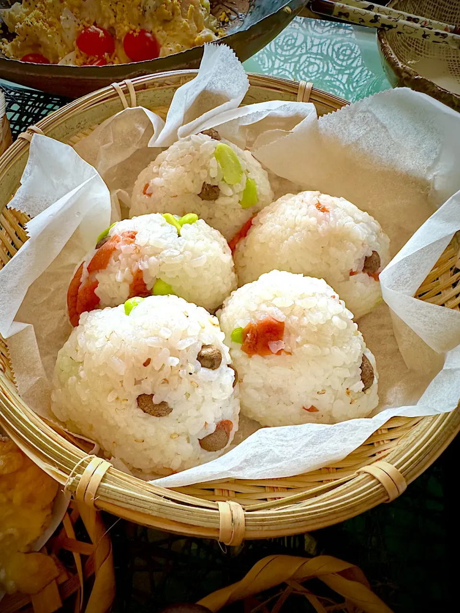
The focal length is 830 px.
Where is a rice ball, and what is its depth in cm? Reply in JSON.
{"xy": [149, 383], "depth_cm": 32.5}
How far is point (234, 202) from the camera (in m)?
0.39
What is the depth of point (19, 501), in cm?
35.0
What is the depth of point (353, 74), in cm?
53.2
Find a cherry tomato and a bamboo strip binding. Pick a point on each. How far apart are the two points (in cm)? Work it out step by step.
Cherry tomato: pixel (96, 41), depth: about 48.6 cm
Bamboo strip binding: pixel (387, 478), depth: about 31.2 cm
Difference in the image plane: about 26.1 cm
Depth difference = 48.6 - 31.2 = 17.4 cm
Distance = sqrt(difference in the image plane^2 + depth difference^2) = sqrt(26.1^2 + 17.4^2) = 31.4 cm
